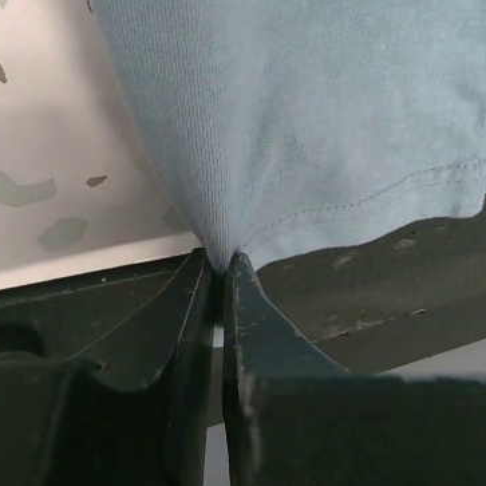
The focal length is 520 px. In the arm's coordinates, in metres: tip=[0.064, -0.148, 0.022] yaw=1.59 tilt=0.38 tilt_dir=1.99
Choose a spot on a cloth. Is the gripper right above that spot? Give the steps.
Cloth: at (364, 39)
Going straight down, the gripper lands at: (204, 223)
Gap right in the image: about 0.045 m
Gap up in the image: about 0.054 m
Image right, in the arm's axes = (cos(yaw), sin(yaw)) = (cos(1.59), sin(1.59)) = (-0.019, 1.000)
Image up, in the arm's axes = (-sin(yaw), cos(yaw)) = (-1.000, -0.019)
Move = gap right * image right + gap up * image up = 0.045 * (-0.019, 1.000) + 0.054 * (-1.000, -0.019) = (-0.055, 0.044) m
New position = tip + move = (0.064, -0.148) + (-0.055, 0.044) = (0.009, -0.104) m
Length of the move = sqrt((-0.055)^2 + 0.044^2) = 0.070 m
Lined up (within 0.02 m)? 0.070 >= 0.02, so no
